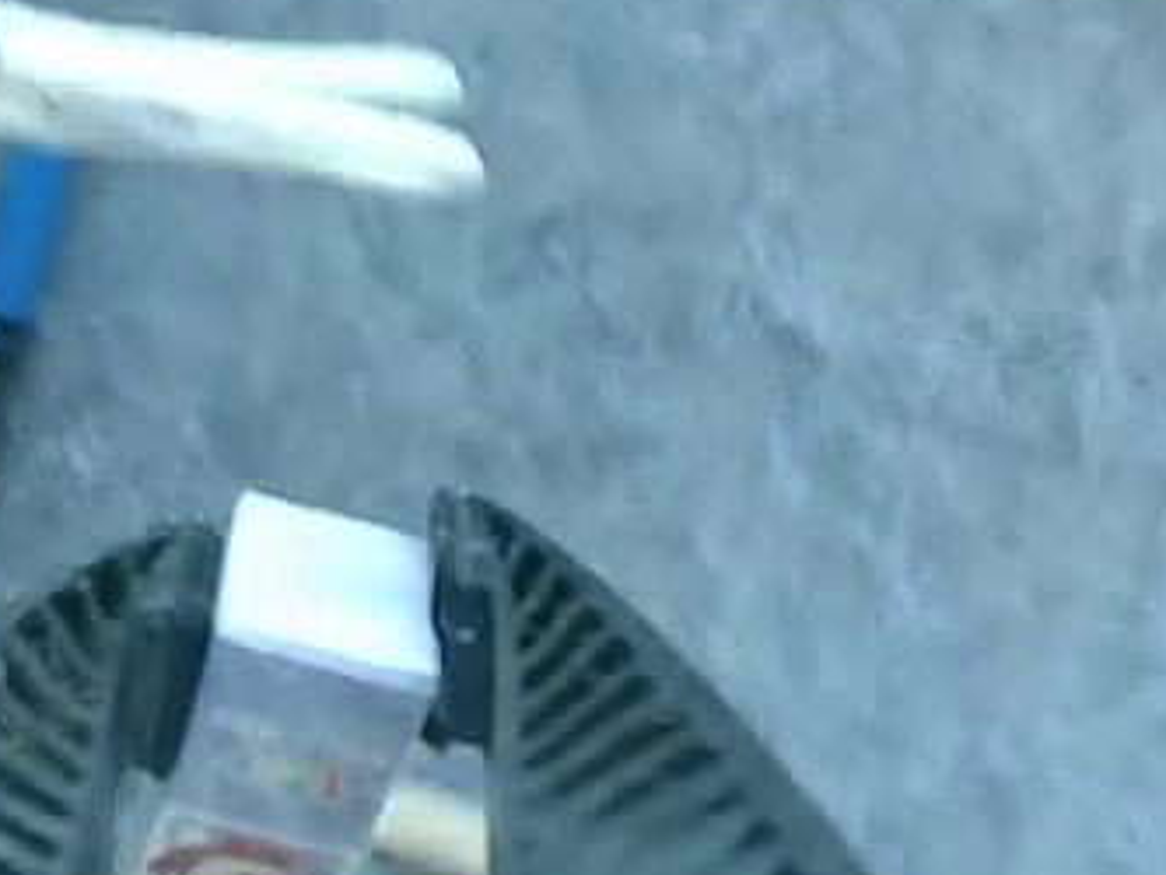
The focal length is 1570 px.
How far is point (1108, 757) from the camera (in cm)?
25.2
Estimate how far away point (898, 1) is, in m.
0.279
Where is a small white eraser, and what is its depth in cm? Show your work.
Position in the image: (278, 785)
Edge pixels: (159, 779), (366, 855)
Size in pixels = √((366 - 159)² + (855 - 779)²) = 221 px
Physical size ≈ 1.7 cm
Distance from the camera = focal length · physical size / size in pixels = 1570 · 1.7 / 221 = 12.1 cm
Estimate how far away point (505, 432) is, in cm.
28.3
